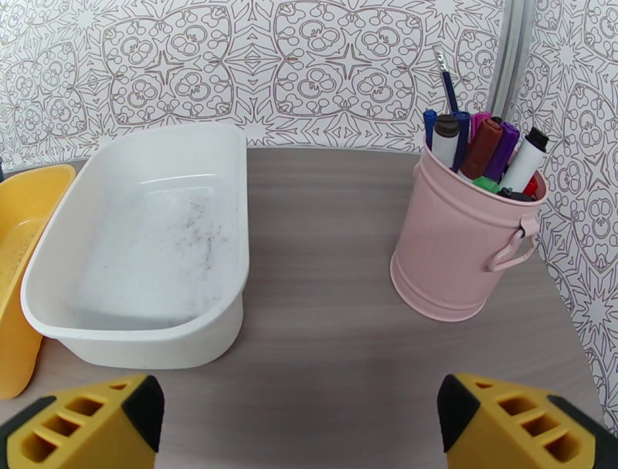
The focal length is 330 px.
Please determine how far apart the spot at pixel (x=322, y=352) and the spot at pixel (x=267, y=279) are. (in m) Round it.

Around 0.07 m, point to point.

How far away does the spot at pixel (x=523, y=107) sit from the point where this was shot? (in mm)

The depth is 350 mm.

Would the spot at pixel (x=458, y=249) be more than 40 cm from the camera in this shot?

no

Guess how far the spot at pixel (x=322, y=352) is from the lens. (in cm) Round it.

Its depth is about 20 cm.

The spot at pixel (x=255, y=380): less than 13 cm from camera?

no

